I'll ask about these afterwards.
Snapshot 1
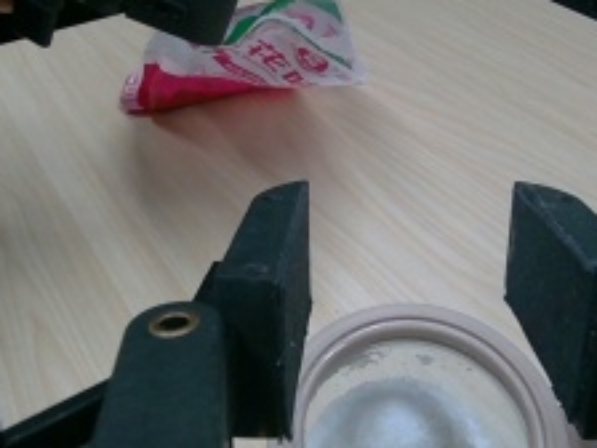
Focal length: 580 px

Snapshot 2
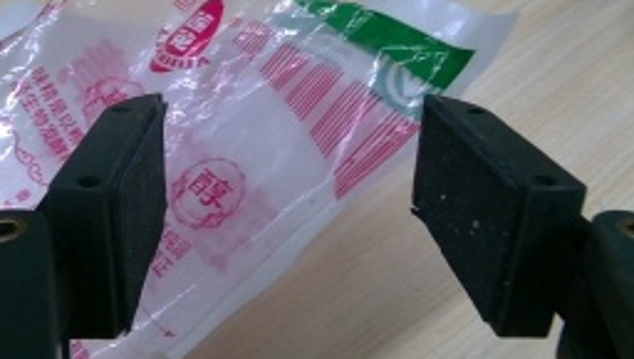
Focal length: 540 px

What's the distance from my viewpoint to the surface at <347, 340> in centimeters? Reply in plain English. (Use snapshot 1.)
Depth: 17.4cm.
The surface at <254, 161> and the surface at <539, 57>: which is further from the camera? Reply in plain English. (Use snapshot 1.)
The surface at <539, 57> is the farther one.
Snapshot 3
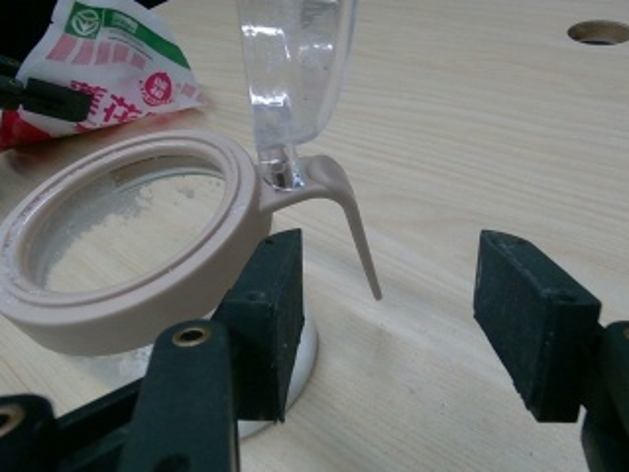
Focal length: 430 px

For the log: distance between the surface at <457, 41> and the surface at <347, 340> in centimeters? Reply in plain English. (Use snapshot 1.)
Looks like 39.9cm.
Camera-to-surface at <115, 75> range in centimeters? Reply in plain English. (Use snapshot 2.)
It's 15.4cm away.
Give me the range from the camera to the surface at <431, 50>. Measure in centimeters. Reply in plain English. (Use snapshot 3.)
Depth: 36.6cm.
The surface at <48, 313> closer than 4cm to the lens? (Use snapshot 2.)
No
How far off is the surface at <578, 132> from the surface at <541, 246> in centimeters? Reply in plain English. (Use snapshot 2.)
14.2cm or so.
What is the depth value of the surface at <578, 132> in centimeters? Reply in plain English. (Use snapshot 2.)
It's about 20.6cm away.
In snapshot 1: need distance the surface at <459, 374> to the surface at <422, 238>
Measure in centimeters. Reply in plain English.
Around 15.5cm, point to point.
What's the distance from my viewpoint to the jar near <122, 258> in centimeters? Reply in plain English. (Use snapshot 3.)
Approximately 25.7cm.
